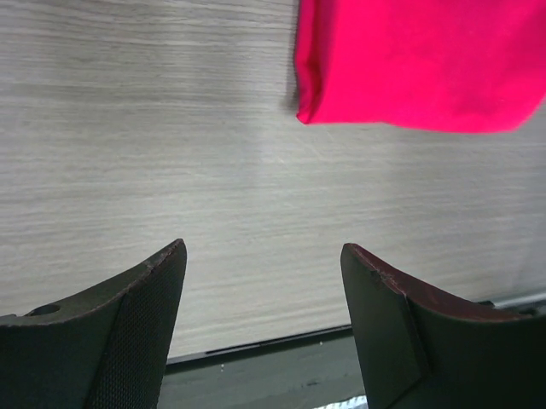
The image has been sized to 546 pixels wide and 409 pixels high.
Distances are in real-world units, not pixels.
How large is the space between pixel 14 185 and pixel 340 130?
22.5cm

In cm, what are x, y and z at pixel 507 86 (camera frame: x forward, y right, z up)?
(27.5, 19.4, 10.0)

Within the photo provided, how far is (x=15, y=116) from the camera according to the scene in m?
0.191

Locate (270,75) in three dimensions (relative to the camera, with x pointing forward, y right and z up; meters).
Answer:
(0.227, -0.003, 0.089)

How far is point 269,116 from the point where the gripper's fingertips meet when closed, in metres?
0.122

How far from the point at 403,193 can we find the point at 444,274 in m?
0.136

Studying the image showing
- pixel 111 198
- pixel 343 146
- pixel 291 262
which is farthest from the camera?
pixel 291 262

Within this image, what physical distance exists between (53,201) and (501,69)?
0.349 m

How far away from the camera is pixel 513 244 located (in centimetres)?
40.0

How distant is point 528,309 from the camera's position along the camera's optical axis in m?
0.467

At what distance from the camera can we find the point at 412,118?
256mm

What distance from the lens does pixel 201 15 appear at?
200mm

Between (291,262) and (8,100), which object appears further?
(291,262)

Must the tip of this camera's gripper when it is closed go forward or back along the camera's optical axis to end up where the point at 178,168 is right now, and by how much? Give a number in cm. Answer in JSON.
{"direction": "forward", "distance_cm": 8.4}

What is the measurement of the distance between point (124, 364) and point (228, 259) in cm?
19.5

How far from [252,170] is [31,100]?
14.2 cm

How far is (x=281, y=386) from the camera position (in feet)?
1.198

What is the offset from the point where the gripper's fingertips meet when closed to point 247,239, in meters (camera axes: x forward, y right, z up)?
(0.127, -0.018, -0.009)

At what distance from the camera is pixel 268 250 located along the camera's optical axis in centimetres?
28.7

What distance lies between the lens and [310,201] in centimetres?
28.0

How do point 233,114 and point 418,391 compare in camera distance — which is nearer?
point 418,391

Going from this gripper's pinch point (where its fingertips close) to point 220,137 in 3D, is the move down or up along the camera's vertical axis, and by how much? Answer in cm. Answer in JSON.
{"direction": "up", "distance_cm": 6.6}

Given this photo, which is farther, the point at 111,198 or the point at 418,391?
the point at 111,198

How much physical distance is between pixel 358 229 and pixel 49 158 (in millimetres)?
247

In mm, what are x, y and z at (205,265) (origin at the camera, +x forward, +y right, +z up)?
(273, -56, -48)

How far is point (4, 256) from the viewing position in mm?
220

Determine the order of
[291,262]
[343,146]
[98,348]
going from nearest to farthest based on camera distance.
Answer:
[98,348]
[343,146]
[291,262]
